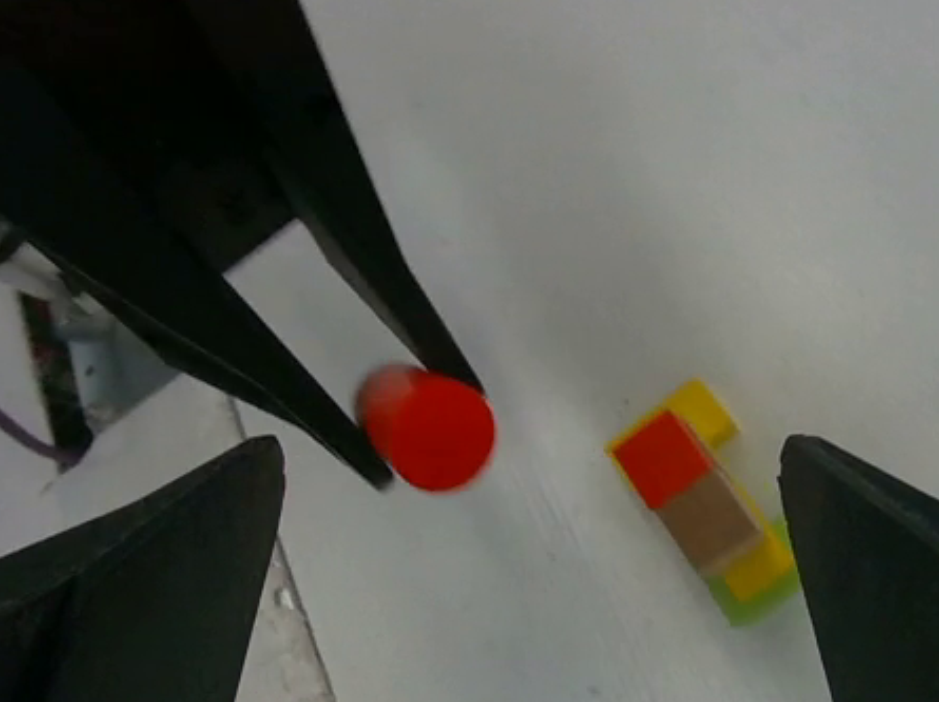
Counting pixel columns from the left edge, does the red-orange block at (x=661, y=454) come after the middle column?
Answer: yes
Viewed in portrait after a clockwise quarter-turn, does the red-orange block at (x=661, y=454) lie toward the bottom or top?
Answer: bottom
